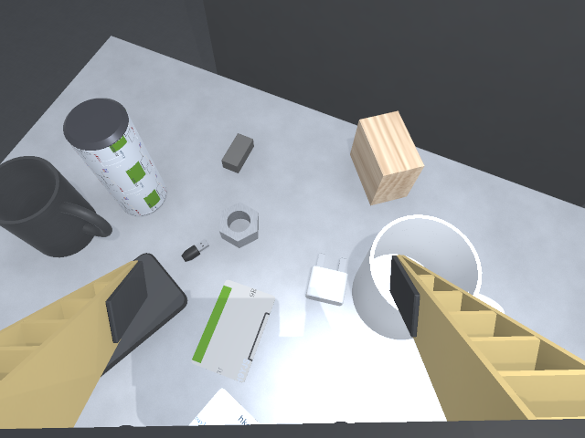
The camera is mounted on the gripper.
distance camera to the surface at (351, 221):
455 mm
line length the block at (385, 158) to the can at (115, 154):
246 mm
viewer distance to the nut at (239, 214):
444 mm
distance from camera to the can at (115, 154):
347 mm
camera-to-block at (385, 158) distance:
410 mm
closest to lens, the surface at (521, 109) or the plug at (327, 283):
the plug at (327, 283)
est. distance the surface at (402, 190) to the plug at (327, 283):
131 mm
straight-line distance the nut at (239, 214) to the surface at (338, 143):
149 mm
